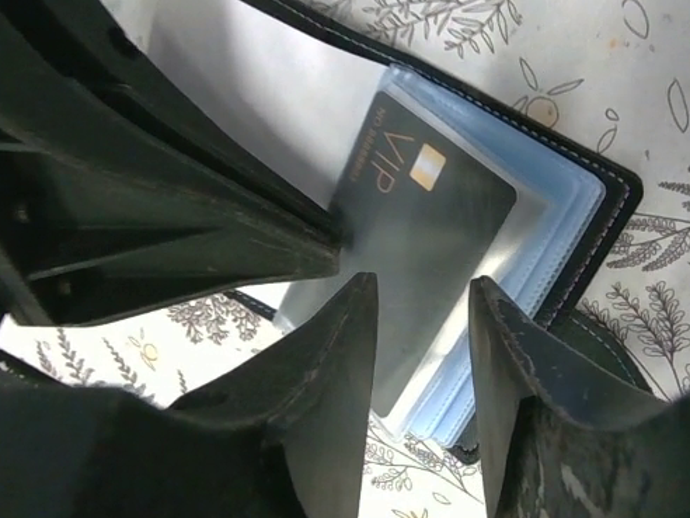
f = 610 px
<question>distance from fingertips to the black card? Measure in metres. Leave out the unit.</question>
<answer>0.029</answer>
